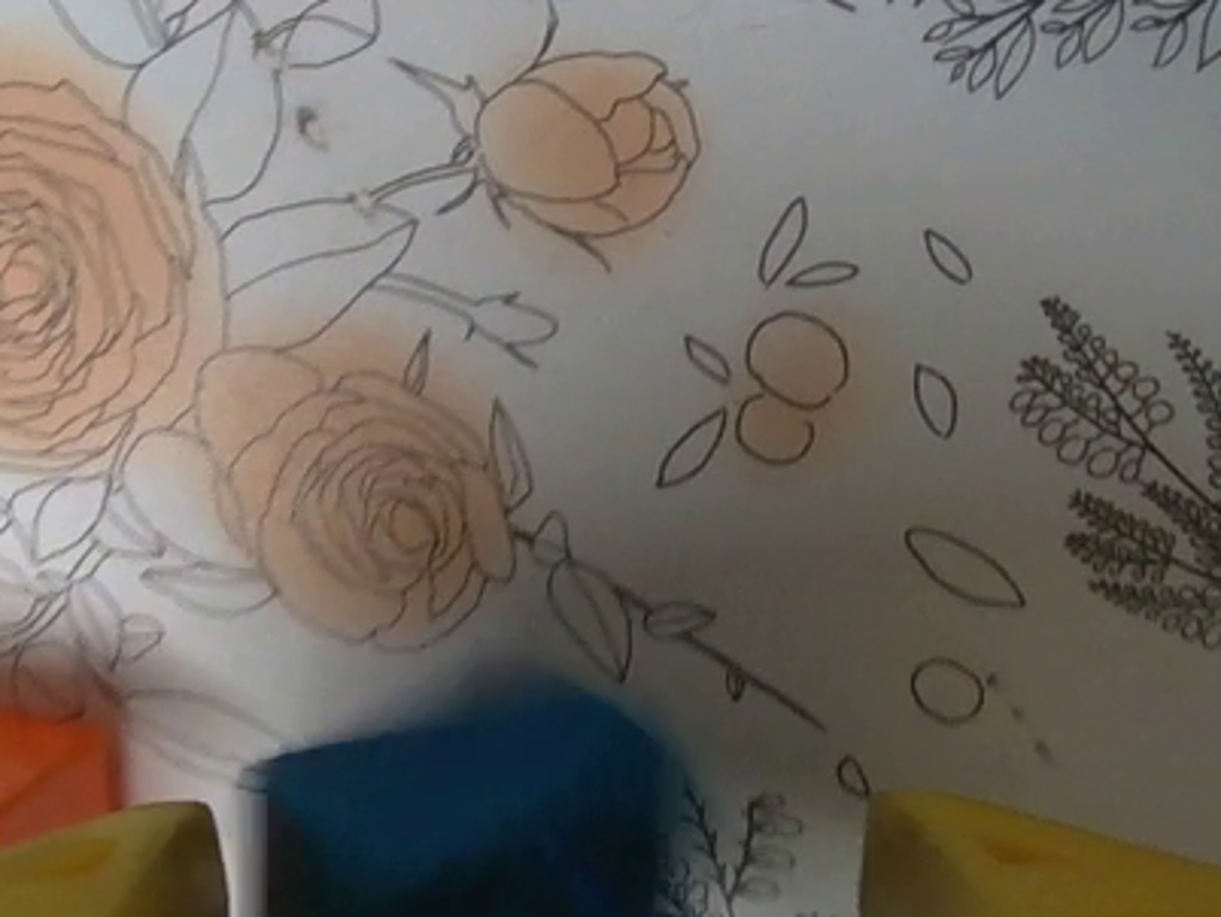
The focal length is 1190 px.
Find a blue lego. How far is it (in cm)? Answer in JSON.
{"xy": [466, 863], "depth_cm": 8.9}
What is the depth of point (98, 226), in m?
0.114
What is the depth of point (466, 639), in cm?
11.3
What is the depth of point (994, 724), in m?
0.104
